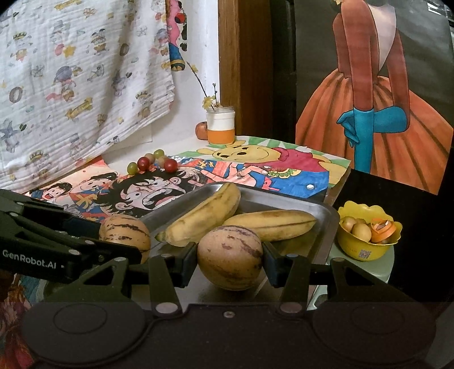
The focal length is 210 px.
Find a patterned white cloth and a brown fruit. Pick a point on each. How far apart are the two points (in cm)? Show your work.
Patterned white cloth: pixel (85, 75), depth ≈ 33.4 cm
Brown fruit: pixel (229, 251), depth ≈ 11.9 cm
Difference in the image plane ≈ 43.8 cm
Depth difference = 33.4 − 11.9 = 21.5 cm
Distance = √(difference in the image plane² + depth difference²) = √(43.8² + 21.5²) = 48.8 cm
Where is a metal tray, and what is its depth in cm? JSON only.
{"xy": [314, 245], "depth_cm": 19.9}
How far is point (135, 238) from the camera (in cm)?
16.2
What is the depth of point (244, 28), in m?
0.511
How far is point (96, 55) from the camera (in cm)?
33.2
